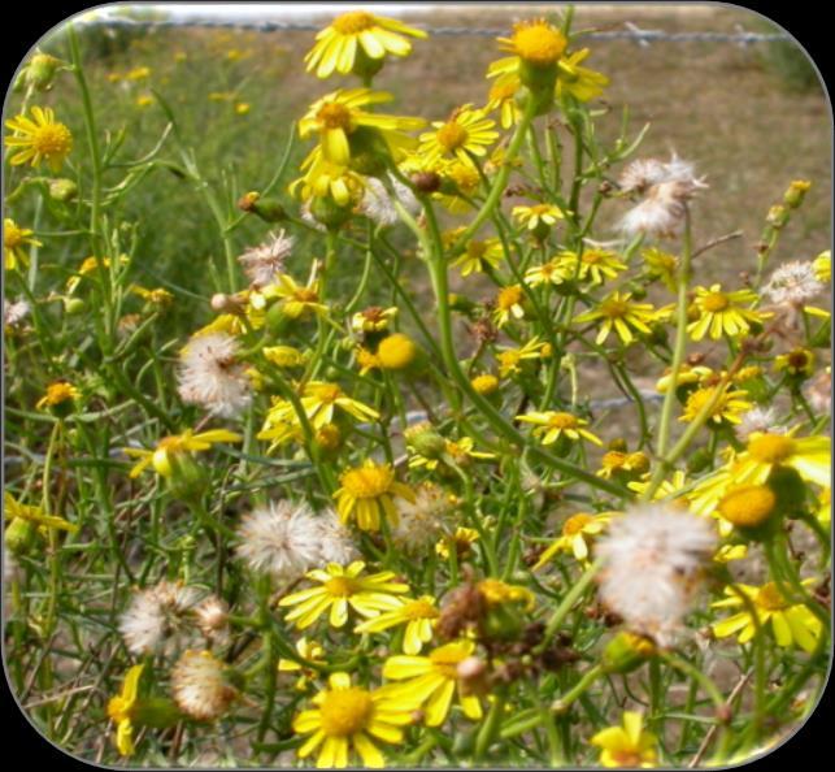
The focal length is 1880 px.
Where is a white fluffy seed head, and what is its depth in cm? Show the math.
Location: (653, 567)
Opposite edges: (638, 632), (669, 507)
Span in pixels = sqrt((669 - 638)**2 + (632 - 507)**2) = 129 px
Actual span ~ 1.9 cm
Distance from the camera = focal length * actual span / span in pixels = 1880 * 1.9 / 129 = 27.7 cm
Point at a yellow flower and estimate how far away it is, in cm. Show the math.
Location: (343, 595)
Opposite edges: (281, 606), (407, 585)
Span in pixels = sqrt((407 - 281)**2 + (606 - 585)**2) = 128 px
Actual span ~ 2.4 cm
Distance from the camera = focal length * actual span / span in pixels = 1880 * 2.4 / 128 = 35.2 cm
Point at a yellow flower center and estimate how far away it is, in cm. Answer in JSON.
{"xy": [748, 504], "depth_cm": 30.8}
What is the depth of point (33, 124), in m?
0.447
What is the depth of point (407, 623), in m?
0.343
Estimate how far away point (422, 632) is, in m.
0.338
